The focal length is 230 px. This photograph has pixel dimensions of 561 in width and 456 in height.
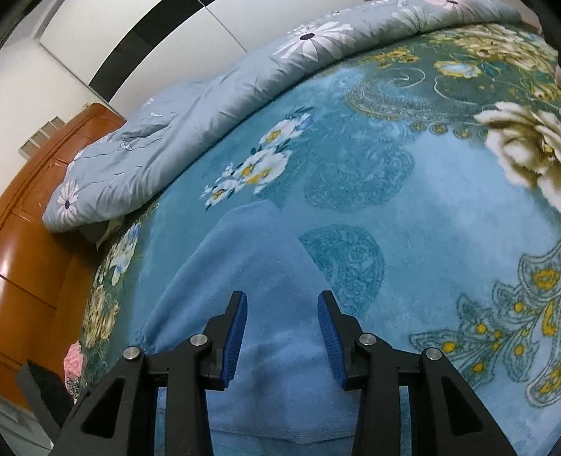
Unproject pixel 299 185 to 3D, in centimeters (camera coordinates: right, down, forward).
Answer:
(2.1, -4.8, 25.3)

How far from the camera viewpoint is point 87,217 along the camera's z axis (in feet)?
1.725

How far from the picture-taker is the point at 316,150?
272 mm

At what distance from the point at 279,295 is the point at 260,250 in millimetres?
37

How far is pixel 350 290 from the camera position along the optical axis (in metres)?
0.155

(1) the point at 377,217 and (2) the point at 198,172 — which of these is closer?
(1) the point at 377,217

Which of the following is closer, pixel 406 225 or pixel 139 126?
pixel 406 225

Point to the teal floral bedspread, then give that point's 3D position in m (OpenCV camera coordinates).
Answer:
[447, 225], at (0.123, -0.003, 0.134)

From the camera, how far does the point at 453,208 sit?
0.450 feet

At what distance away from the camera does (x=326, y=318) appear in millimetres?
97

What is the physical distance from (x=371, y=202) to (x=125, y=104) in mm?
1917

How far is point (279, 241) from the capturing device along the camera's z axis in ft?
0.543

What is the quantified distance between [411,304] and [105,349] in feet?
1.927

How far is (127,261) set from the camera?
48.8 cm

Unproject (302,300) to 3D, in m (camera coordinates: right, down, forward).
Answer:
(0.014, 0.046, 0.138)

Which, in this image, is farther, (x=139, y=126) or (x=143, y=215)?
(x=139, y=126)

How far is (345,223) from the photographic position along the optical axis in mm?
190

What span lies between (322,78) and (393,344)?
46.2cm
